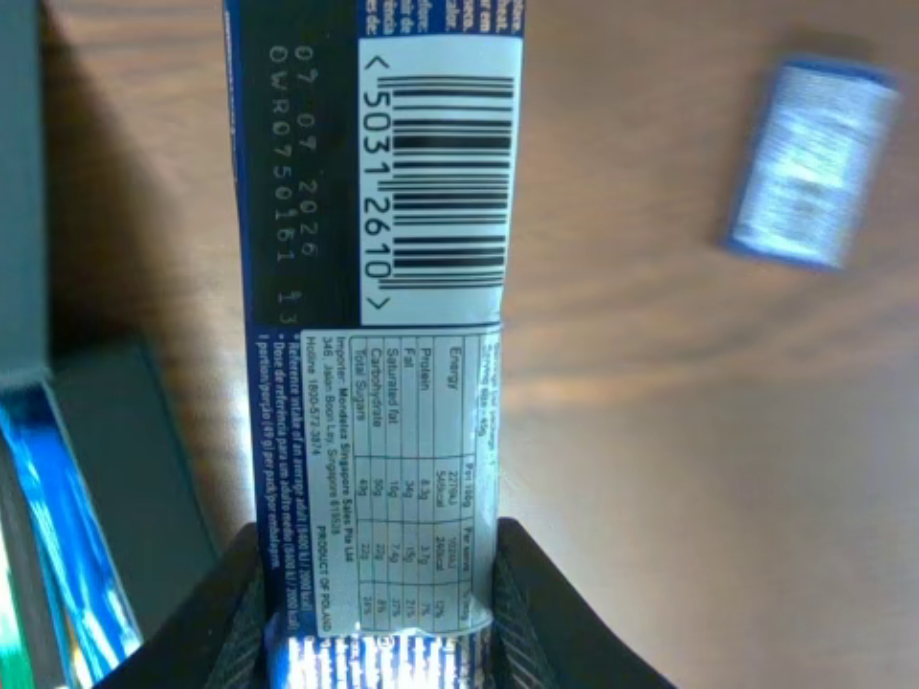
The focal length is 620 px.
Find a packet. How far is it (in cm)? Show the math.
Location: (374, 83)
Opposite edges: (247, 343), (498, 343)
Size in pixels = 498 - 247 = 251 px
Physical size ≈ 3.0 cm
Distance from the camera = focal length * physical size / size in pixels = 620 * 3.0 / 251 = 7.4 cm
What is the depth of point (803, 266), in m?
0.270
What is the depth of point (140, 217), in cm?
29.5
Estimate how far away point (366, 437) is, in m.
0.076
